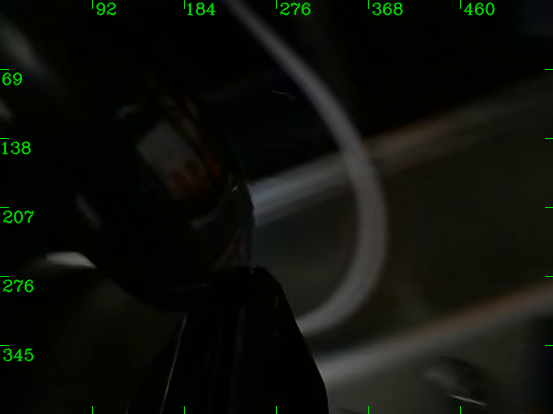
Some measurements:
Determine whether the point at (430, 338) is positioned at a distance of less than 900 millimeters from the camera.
yes

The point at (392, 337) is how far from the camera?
approximately 460 millimeters

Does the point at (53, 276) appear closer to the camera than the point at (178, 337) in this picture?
no

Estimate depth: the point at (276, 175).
approximately 419 millimeters

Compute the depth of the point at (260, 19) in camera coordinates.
approximately 357 millimeters

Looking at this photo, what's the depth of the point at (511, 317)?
approximately 444 millimeters

